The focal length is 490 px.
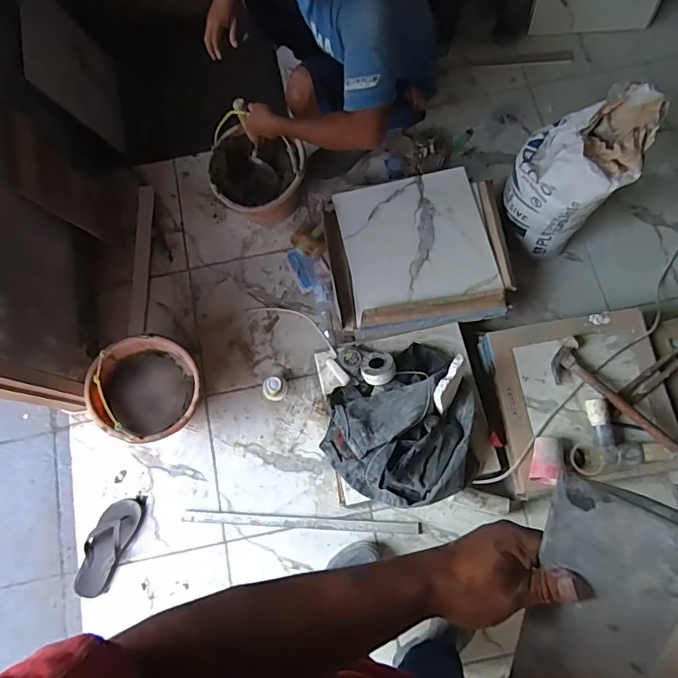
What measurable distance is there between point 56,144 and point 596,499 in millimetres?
1532

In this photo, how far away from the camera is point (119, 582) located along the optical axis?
1.354 metres

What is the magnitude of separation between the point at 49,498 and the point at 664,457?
5.526ft

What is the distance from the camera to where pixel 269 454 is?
1401 millimetres

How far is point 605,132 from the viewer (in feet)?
3.821

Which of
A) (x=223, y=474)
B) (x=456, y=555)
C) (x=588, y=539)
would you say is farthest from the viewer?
(x=223, y=474)

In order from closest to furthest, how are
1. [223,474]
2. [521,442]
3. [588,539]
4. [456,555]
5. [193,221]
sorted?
[588,539], [456,555], [521,442], [223,474], [193,221]

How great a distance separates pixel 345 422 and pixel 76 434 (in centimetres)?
84.0

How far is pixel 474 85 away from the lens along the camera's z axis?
1.747 meters

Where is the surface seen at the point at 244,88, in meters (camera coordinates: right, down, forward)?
(-0.346, -0.912, 1.793)

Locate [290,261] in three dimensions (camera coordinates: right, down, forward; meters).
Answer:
(-0.151, -0.241, 1.528)

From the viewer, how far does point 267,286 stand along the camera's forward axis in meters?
1.502

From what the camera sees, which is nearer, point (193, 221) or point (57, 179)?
point (57, 179)

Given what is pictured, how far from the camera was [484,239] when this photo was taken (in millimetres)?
1398

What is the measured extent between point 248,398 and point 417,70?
989 millimetres

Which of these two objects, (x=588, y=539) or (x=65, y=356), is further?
(x=65, y=356)

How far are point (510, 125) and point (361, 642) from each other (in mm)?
1615

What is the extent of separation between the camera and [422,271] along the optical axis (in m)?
1.379

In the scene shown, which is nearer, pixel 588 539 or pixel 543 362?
pixel 588 539

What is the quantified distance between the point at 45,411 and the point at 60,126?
2.776 ft

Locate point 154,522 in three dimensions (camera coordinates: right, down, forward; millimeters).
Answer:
(-519, 515, 1382)

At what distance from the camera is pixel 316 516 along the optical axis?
136.0 centimetres

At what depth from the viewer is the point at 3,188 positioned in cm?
116.3
